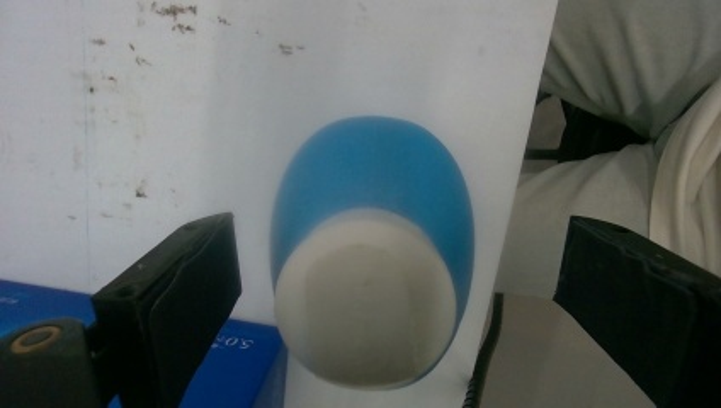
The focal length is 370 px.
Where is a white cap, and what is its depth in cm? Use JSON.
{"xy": [366, 293], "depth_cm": 6.1}
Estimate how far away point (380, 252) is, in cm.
6.2
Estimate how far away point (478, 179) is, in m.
0.246
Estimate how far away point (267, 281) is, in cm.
26.9
